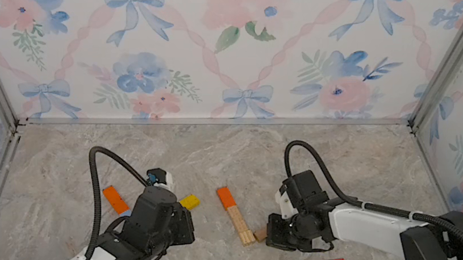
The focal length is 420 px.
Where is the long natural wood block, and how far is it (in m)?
(242, 228), 1.003 m
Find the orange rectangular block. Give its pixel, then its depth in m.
(228, 200), 1.059 m
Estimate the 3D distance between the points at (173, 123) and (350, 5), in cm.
54.9
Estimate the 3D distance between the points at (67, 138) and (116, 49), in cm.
29.2
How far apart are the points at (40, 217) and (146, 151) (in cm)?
32.4
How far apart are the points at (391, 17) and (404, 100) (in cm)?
29.6
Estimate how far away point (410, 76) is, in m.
1.16
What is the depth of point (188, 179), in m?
1.11
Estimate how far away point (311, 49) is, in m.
1.09
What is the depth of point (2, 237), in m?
1.00
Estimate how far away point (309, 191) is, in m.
0.81
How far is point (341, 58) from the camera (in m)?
1.11
